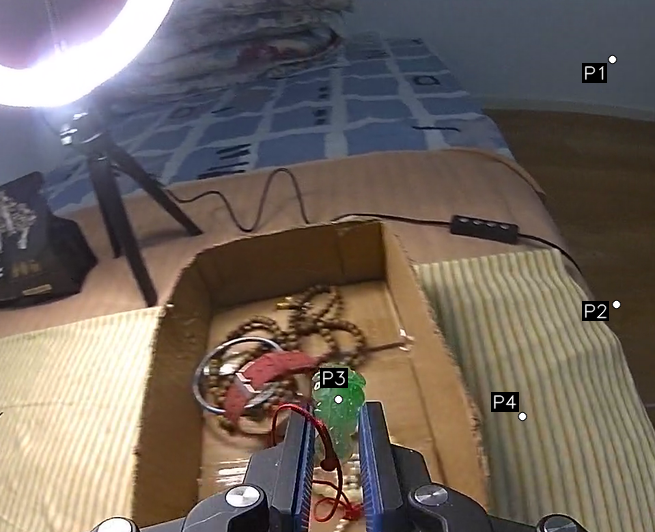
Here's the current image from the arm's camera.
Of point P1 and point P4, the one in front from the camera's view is point P4.
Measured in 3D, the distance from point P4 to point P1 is 70.6 inches.
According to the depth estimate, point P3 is 5.0 inches from the camera.
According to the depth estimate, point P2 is 27.7 inches from the camera.
